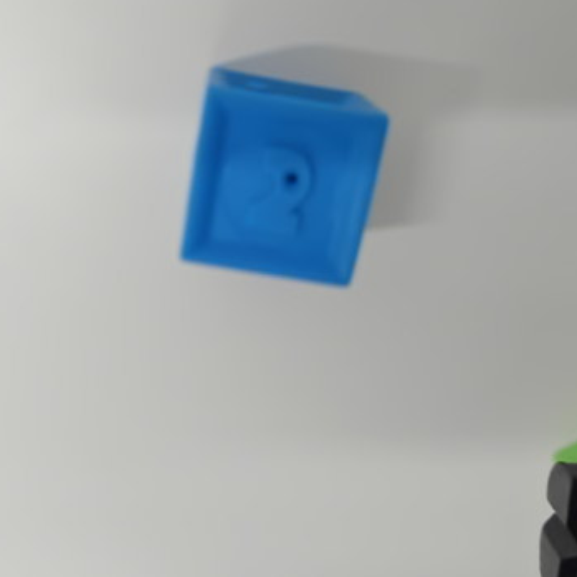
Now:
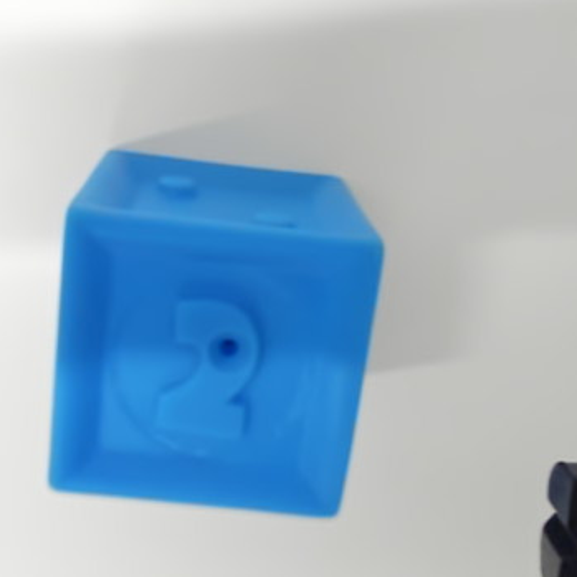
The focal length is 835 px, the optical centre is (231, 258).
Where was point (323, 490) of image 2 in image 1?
[340, 268]
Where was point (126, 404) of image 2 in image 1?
[229, 209]
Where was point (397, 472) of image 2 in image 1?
[382, 297]
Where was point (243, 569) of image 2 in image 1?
[275, 359]
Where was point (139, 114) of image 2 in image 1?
[235, 45]
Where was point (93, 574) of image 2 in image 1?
[175, 356]
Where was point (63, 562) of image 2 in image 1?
[156, 347]
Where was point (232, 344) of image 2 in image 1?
[294, 177]
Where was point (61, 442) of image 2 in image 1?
[190, 229]
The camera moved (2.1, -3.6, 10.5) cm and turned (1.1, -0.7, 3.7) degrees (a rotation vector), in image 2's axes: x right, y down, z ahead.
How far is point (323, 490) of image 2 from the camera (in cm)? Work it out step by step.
Match in image 1: (340, 268)
Lens distortion: small
Without the rotation = (340, 268) rotated by (-1.1, 0.7, -3.7) degrees = (351, 277)
Parallax in y = 277 - 490 = -213 px
Pixels from centre = 277 - 258 = 19 px
Depth = (focal length * move down - pixels from centre * move ahead) / parallax = (835 * (-3.6) - 19 * 10.5) / (-213) = (-3006 - 199.5) / (-213) = -3205.5 / (-213) = 15.0 cm
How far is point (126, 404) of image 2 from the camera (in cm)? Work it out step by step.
Match in image 1: (229, 209)
Lens distortion: small
Without the rotation = (229, 209) rotated by (-1.1, 0.7, -3.7) degrees = (237, 225)
Parallax in y = 225 - 404 = -179 px
Pixels from centre = 225 - 258 = -33 px
Depth = (focal length * move down - pixels from centre * move ahead) / parallax = (835 * (-3.6) - (-33) * 10.5) / (-179) = (-3006 - (-346.5)) / (-179) = -2659.5 / (-179) = 14.9 cm
